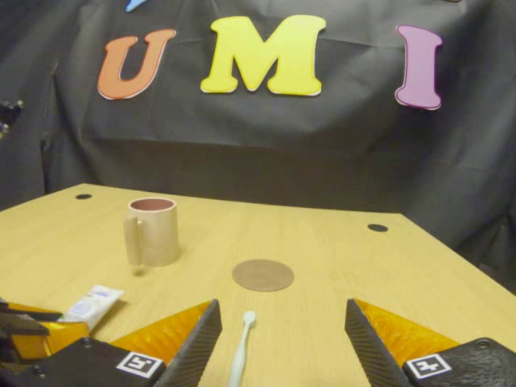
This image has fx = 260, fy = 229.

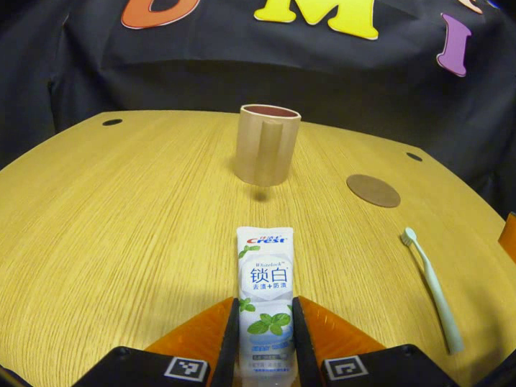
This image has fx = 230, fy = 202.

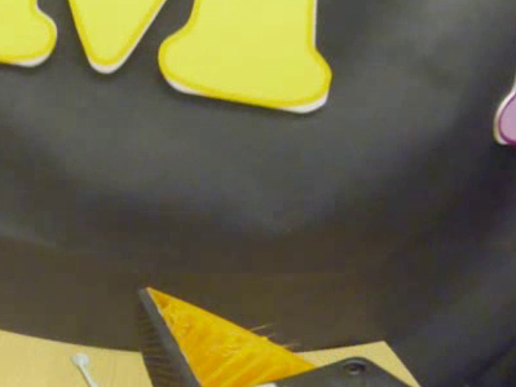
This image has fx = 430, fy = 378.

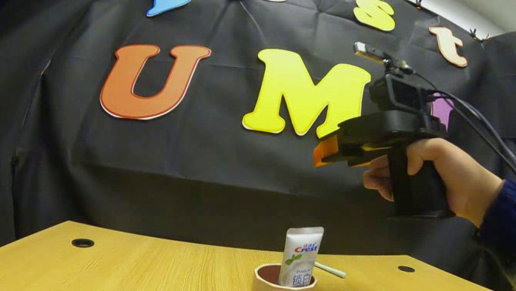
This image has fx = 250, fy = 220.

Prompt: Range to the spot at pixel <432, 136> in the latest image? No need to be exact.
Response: 21 centimetres or so.

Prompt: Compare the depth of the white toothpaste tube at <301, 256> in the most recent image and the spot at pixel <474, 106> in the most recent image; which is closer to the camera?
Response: The white toothpaste tube at <301, 256> in the most recent image, by the look of it.

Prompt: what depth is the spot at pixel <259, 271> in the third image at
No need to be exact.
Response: The spot at pixel <259, 271> in the third image sits about 40 centimetres away.

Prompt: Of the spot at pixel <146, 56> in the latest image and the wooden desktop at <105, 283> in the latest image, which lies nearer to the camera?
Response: I'd say the wooden desktop at <105, 283> in the latest image.

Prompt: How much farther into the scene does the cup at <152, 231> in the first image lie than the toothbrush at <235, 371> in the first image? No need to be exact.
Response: 17 centimetres, approximately.

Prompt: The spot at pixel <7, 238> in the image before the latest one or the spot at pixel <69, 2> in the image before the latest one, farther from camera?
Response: Probably the spot at pixel <7, 238> in the image before the latest one.

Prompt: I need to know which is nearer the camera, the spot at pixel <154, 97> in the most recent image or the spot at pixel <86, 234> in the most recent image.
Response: The spot at pixel <86, 234> in the most recent image is closest.

